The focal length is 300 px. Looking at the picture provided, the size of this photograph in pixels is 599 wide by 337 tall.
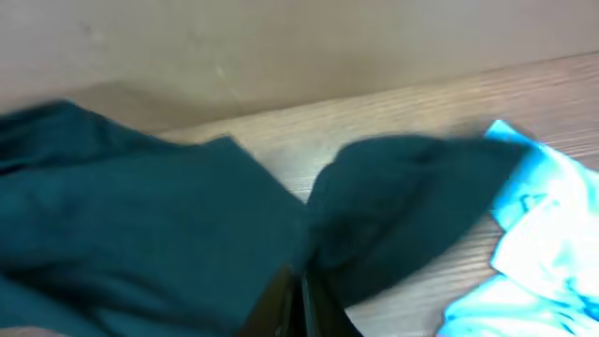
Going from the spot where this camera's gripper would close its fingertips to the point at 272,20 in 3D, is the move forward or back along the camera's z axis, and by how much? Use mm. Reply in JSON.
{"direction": "forward", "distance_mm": 259}

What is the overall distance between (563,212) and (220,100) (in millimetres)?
523

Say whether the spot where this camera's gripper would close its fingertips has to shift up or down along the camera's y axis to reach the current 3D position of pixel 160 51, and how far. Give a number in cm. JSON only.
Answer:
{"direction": "up", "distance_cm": 17.9}

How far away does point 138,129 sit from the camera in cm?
54.9

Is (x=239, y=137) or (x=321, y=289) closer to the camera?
(x=321, y=289)

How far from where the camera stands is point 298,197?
1.609ft

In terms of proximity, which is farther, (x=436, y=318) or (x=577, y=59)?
(x=577, y=59)

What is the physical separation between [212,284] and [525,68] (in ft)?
1.999

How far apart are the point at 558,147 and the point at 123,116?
0.691 m

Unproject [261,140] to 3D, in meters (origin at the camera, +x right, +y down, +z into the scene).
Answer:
(-0.062, -0.046, 0.533)

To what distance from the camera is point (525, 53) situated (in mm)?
477

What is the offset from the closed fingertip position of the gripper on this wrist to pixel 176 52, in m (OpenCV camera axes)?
(-0.152, -0.179, 0.287)

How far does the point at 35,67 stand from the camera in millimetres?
371

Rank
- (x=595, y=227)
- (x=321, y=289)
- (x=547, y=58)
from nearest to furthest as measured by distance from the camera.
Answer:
(x=321, y=289) < (x=595, y=227) < (x=547, y=58)

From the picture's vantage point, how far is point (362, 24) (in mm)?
379

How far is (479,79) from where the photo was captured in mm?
511

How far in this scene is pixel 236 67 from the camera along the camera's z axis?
42.6cm

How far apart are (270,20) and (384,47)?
0.552 ft

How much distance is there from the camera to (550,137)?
0.463 m

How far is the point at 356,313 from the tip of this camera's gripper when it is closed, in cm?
37.9

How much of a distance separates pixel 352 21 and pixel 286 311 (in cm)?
37.8

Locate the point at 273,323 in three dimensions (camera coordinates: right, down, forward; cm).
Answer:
(-0.4, 3.0, 5.8)

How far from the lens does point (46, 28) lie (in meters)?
0.320

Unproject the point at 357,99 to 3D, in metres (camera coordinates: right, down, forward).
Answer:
(0.107, -0.118, 0.532)

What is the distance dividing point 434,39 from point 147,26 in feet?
1.212

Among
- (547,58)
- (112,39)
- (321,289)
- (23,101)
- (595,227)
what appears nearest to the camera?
(321,289)

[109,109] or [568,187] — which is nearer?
[568,187]
